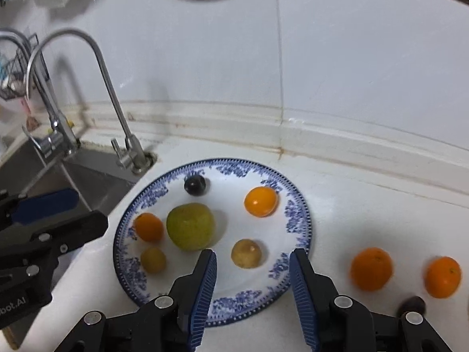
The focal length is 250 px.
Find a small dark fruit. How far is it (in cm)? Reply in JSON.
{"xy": [194, 183], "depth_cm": 29.4}
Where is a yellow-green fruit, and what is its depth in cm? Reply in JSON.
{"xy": [152, 259], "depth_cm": 22.4}
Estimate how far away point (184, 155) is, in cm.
37.9
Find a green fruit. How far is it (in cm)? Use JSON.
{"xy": [190, 223], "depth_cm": 22.3}
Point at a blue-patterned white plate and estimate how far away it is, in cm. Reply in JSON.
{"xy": [243, 292], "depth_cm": 20.6}
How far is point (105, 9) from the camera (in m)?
0.288
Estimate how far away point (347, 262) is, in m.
0.226
